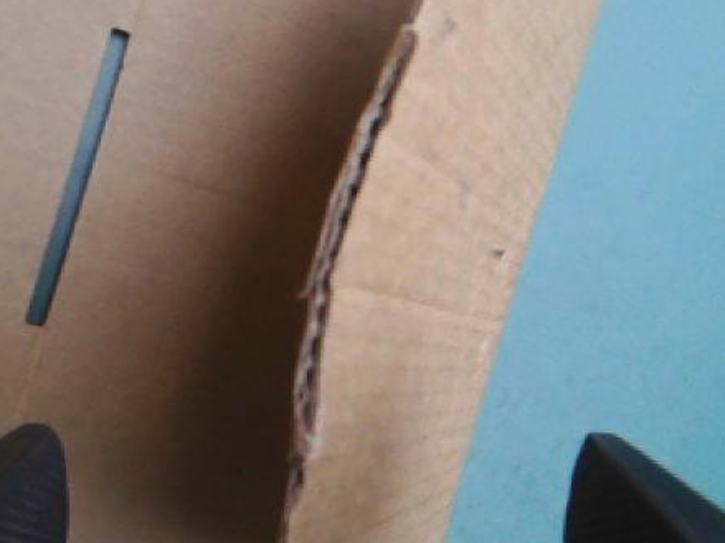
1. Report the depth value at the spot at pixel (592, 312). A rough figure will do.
approx. 21 centimeters
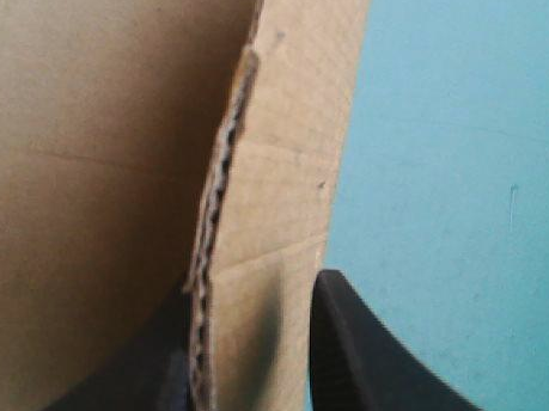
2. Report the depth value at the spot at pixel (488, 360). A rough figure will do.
approx. 22 centimeters
